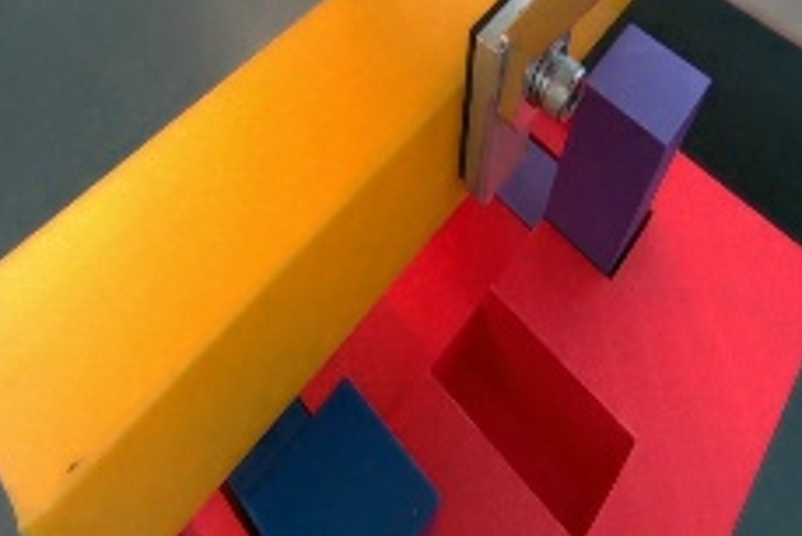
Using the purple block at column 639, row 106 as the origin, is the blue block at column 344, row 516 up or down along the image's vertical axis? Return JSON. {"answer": "down"}
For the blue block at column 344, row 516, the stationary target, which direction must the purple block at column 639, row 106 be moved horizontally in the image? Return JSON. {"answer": "left"}
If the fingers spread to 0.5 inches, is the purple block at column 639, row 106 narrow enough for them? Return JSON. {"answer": false}
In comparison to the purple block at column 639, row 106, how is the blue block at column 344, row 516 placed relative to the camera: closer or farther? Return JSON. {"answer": "closer"}
